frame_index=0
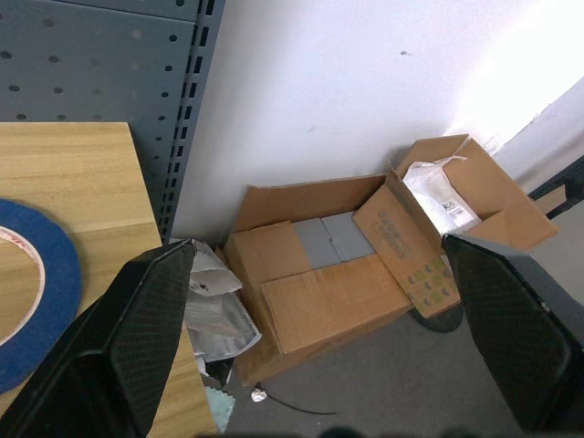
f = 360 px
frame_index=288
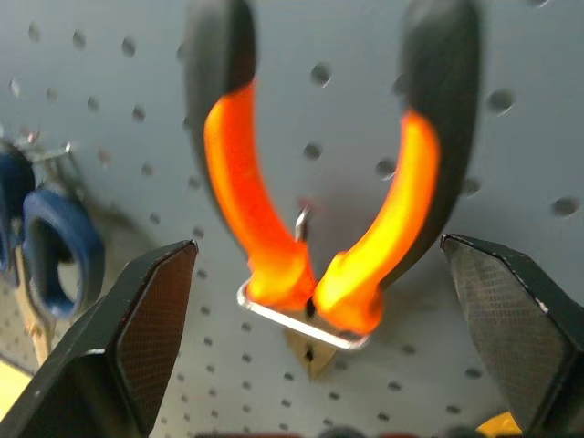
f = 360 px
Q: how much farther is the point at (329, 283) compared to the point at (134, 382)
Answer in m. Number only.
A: 0.030
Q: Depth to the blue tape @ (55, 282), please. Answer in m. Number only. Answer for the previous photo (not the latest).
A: 0.239
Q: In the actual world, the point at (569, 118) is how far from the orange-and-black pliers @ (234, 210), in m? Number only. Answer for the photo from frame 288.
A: 0.091
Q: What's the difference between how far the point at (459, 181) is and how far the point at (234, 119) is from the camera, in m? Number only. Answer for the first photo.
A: 0.482
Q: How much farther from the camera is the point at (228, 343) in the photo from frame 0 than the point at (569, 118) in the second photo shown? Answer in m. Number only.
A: 0.658
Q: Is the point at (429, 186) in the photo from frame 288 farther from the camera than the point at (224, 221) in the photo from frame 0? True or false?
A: false
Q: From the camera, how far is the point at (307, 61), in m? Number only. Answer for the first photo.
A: 0.545
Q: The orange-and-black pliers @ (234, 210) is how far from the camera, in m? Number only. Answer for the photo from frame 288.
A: 0.083
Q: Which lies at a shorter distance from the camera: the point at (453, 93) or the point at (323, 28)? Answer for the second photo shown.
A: point at (453, 93)
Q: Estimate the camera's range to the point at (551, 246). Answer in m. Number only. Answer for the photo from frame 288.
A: 0.111
